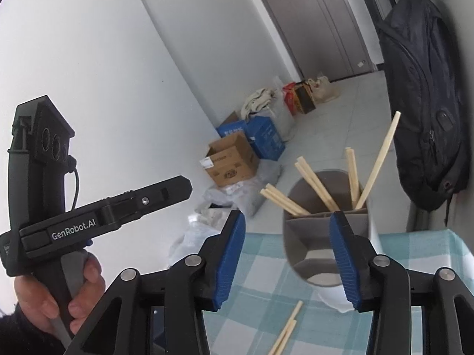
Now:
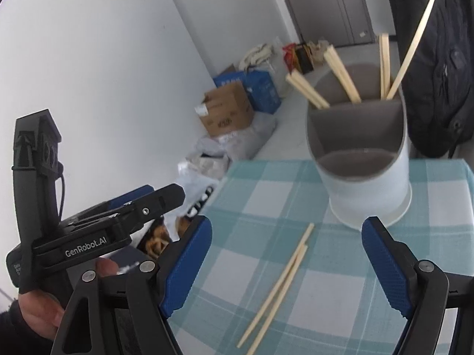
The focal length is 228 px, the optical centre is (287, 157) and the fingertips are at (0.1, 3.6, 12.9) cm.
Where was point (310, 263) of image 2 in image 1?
[298, 335]
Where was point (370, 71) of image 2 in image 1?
[340, 178]
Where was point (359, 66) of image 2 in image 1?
[330, 173]
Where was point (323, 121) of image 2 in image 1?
[299, 227]
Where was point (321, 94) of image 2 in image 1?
[296, 201]
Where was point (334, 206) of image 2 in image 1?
[319, 292]
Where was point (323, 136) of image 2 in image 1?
[302, 236]
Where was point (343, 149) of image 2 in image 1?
[322, 249]
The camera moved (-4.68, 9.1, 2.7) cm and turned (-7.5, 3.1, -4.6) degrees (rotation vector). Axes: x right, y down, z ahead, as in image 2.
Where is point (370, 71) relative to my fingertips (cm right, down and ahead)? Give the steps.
Match in image 1: (340, 178)
Lens distortion: too large to triangulate
Depth ≈ 23.1 cm
Right of the camera ≈ 9.3 cm
Down from the camera ≈ -9.7 cm
From the fingertips = (right, down, depth) - fingertips = (9.3, -9.7, 23.1) - (0.1, 3.6, 12.9) = (9.2, -13.3, 10.2) cm
If I closed now, would that point be between the fingertips? no
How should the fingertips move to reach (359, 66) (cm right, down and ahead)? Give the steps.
Match in image 1: (330, 173)
Lens distortion: too large to triangulate
Depth ≈ 23.5 cm
Right of the camera ≈ 8.1 cm
Down from the camera ≈ -10.3 cm
From the fingertips = (right, down, depth) - fingertips = (8.1, -10.3, 23.5) - (0.1, 3.6, 12.9) = (8.0, -13.9, 10.6) cm
If I closed now, would that point be between the fingertips? no
